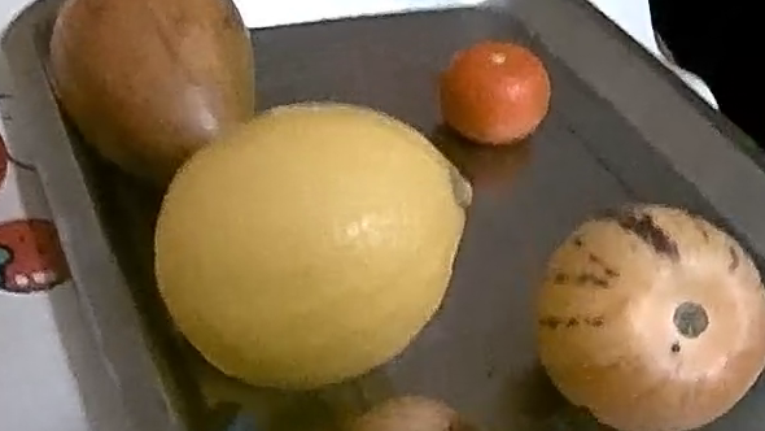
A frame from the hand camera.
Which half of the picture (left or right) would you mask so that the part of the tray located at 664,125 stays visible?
Left
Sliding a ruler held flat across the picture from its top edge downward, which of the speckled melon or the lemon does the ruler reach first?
The lemon
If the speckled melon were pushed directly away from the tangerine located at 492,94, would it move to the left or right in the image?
Right
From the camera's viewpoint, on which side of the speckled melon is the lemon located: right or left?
Left
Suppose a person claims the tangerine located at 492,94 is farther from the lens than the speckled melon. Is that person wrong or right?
Right
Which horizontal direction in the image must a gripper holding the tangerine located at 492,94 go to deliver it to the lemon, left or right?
Left
